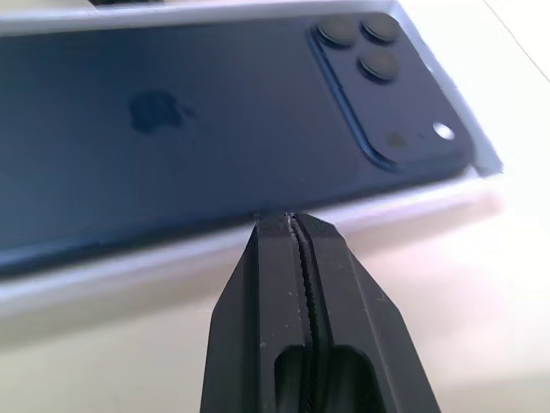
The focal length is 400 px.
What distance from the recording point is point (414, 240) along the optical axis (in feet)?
0.454

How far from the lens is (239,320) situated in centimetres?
6.3

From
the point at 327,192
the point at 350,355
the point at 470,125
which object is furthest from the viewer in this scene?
the point at 470,125

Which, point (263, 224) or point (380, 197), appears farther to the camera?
point (380, 197)

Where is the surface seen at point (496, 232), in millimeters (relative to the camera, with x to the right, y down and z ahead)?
(82, 10, 150)

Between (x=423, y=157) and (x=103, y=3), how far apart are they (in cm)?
12.7

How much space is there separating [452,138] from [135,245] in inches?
4.36

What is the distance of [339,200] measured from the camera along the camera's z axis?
0.394 feet

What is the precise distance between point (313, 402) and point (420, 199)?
0.092 meters

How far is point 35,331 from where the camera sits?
0.323 ft

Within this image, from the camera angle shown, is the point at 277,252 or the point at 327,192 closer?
the point at 277,252

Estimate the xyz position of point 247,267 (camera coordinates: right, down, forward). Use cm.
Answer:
(-0.5, 1.1, 7.3)

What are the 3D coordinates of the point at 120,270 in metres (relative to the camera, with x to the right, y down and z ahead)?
(-0.042, 0.017, 0.104)

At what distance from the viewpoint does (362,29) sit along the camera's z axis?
0.494 feet

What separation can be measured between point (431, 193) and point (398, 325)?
0.274 feet

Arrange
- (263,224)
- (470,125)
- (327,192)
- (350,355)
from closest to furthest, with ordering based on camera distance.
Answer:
(350,355) → (263,224) → (327,192) → (470,125)

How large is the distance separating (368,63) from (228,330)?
115 mm

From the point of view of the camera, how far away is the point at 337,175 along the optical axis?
0.122 m

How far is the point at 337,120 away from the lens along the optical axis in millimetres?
132

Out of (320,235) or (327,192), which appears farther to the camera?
(327,192)

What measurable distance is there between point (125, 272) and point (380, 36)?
123mm

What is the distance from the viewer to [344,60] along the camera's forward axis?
0.144 m

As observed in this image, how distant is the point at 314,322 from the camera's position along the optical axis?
0.063m
